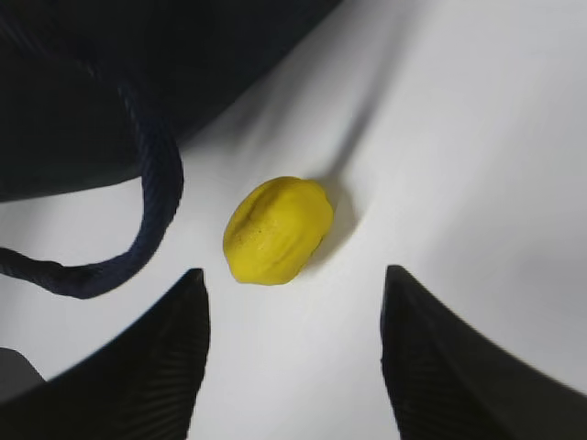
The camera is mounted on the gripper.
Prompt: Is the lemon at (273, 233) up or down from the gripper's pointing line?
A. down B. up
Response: A.

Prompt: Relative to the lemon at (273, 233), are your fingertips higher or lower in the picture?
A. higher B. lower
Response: B.

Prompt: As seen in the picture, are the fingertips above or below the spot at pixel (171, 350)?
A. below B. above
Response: B.

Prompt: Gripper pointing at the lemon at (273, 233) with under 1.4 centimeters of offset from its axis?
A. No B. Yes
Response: A.

